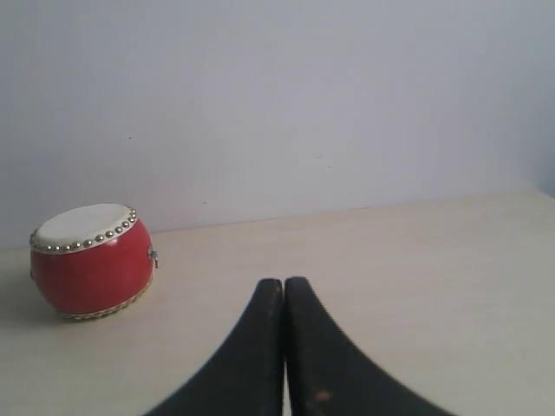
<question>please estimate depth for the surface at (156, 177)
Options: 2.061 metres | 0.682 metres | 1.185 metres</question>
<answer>0.682 metres</answer>
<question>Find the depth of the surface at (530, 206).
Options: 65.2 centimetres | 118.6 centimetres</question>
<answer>65.2 centimetres</answer>
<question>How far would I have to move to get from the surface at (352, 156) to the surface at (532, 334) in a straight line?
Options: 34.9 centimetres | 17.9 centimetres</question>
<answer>34.9 centimetres</answer>
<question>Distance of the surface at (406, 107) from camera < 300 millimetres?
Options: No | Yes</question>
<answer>No</answer>
